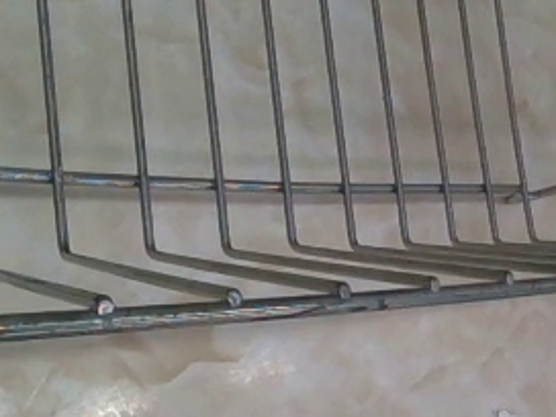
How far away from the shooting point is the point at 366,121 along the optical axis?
337 mm

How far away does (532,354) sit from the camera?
1.182 ft

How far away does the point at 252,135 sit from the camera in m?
0.31

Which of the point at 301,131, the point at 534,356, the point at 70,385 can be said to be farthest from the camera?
the point at 534,356

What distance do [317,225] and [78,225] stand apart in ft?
0.30

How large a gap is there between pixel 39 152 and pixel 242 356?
0.304 feet

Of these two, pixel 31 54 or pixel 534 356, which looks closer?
pixel 31 54

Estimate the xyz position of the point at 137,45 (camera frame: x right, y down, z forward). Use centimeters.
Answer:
(-4.6, -5.5, 28.9)

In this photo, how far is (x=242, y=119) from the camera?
304 millimetres

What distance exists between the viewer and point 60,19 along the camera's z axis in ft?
0.91

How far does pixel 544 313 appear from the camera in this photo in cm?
37.1

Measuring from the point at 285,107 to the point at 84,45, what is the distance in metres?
0.08

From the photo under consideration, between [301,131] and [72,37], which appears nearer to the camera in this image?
[72,37]

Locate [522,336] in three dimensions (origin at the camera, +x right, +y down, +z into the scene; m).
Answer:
(0.113, 0.059, 0.360)

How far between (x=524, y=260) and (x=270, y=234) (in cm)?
12.6

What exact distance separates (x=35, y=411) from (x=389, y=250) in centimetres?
14.8

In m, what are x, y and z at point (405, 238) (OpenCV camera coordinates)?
(0.053, 0.012, 0.332)

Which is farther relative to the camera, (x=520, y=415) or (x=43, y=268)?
(x=520, y=415)

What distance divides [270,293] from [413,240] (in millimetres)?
76

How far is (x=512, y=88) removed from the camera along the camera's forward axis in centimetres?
39.0

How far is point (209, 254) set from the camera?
284 millimetres

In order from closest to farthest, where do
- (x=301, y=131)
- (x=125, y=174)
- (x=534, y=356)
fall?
(x=125, y=174), (x=301, y=131), (x=534, y=356)

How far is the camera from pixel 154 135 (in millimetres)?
284
